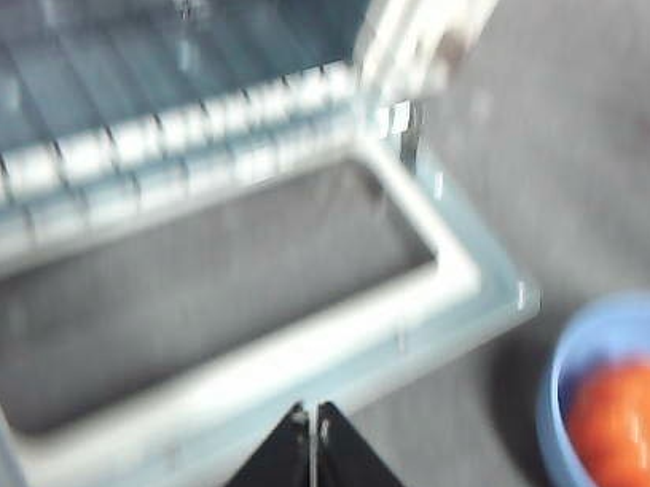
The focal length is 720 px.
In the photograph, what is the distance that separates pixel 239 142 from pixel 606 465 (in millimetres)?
249

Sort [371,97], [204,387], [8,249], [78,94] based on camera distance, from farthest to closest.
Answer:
[371,97], [78,94], [8,249], [204,387]

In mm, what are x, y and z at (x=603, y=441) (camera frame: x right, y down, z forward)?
(132, 95, 347)

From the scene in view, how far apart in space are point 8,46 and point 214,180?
135 mm

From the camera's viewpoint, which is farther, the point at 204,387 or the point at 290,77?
the point at 290,77

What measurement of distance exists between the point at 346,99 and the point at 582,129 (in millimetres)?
196

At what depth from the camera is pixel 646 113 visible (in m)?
0.549

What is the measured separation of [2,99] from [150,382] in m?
0.177

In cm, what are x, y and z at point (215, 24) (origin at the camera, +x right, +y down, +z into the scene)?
(-6.8, -13.7, 45.5)

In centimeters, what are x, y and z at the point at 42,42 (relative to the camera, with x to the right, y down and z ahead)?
(-16.1, -11.5, 41.4)

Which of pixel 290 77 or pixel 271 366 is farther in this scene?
pixel 290 77

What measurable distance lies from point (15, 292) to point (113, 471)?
119 mm

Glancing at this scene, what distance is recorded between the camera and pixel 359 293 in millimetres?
408

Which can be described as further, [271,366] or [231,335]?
[231,335]

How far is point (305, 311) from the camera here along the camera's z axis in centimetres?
39.4

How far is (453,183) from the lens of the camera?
1.536ft

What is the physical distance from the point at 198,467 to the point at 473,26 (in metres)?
0.290

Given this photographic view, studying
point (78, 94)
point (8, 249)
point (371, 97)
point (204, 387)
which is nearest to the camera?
point (204, 387)

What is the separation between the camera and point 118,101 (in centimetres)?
41.8

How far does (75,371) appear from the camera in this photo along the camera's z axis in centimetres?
34.5

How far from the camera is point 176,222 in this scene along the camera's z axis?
40.3 cm

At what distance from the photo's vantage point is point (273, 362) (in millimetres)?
332

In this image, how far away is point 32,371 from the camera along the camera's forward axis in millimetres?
340
